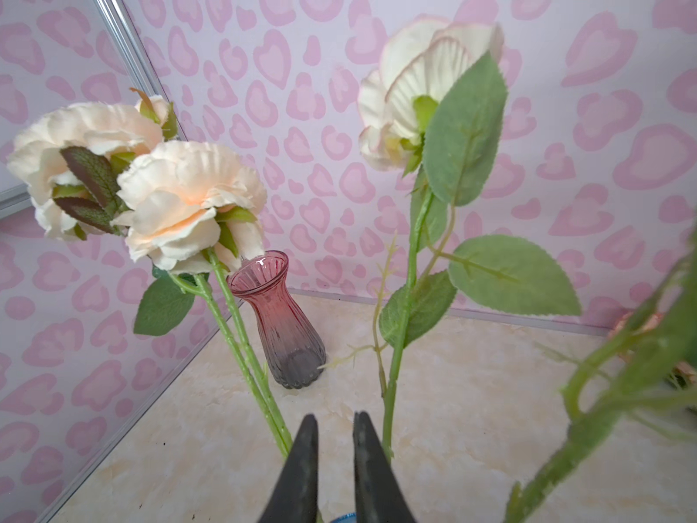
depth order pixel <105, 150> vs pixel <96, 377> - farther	Pixel <96, 377>.
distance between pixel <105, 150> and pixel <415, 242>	0.159 meters.
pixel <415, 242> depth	0.152 meters.
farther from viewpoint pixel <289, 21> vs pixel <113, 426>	Pixel <113, 426>.
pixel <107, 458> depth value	0.480 meters.
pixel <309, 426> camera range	0.084 meters.
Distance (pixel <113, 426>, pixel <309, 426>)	0.726 meters.
